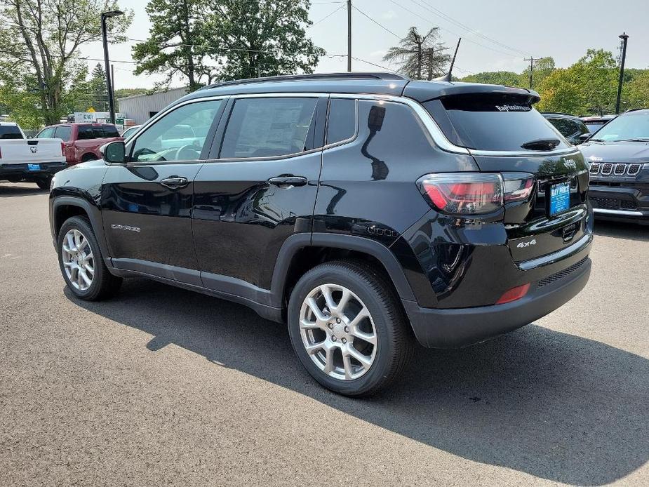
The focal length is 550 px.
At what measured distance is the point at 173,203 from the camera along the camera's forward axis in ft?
13.1

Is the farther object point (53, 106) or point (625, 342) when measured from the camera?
point (53, 106)

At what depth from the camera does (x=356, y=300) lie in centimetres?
312

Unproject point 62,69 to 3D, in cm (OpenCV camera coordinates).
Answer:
(-1737, -1158, 3641)

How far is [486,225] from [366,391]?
1.17 m

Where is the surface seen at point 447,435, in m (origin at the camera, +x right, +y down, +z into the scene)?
(0.64, 0.99, 2.84)

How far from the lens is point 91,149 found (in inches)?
672

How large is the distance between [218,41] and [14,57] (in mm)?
16737

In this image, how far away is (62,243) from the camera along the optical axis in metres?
5.10

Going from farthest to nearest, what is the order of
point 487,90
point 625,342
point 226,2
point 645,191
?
point 226,2, point 645,191, point 625,342, point 487,90

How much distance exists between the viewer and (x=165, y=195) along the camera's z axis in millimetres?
4051

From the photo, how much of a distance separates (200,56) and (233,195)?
48.0 meters

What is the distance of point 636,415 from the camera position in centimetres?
298

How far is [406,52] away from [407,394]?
46.1 meters

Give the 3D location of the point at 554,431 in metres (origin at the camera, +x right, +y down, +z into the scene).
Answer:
(1.19, 0.98, 2.84)

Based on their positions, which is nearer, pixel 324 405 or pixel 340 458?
pixel 340 458

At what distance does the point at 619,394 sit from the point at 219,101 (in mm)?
3209

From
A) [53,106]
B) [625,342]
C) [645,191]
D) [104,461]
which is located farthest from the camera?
[53,106]

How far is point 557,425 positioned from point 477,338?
64cm

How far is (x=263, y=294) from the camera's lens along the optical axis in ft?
11.6

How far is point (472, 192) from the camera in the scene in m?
2.69

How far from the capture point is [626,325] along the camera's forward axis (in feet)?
14.0

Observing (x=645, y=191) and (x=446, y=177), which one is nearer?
(x=446, y=177)
